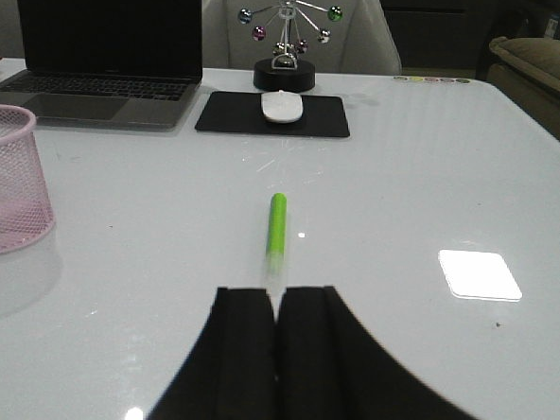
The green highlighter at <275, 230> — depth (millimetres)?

The camera is 409 mm from the green highlighter at <275, 230>.

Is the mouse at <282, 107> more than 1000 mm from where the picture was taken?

No.

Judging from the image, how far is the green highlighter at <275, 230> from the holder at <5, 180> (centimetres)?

Estimated: 22.0 cm.

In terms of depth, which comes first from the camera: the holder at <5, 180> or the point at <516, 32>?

The holder at <5, 180> sits closer.

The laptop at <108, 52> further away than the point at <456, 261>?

Yes.

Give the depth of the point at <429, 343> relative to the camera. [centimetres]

32.7 cm, roughly.

